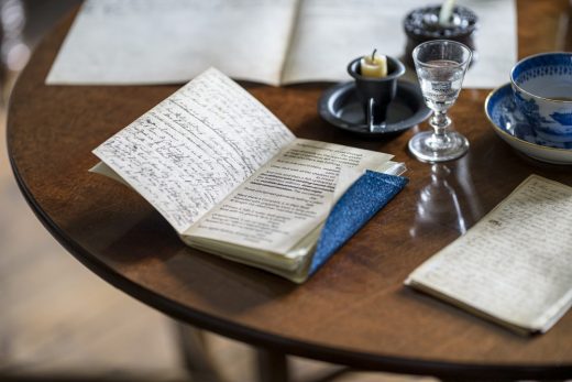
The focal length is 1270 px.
Measured from the camera, the handwritten manuscript page at <195, 146> is 109 cm away.
The glass foot sits 115 cm from the camera.
From the viewpoint of this photo, the open book at <244, 178> is 110 cm away.
The range from the camera to the surface at <270, 165> is 112 cm.
The camera depth at the book page at <285, 196> is 107 cm.
The distance from the camera to the clear glass goblet is 111 cm.
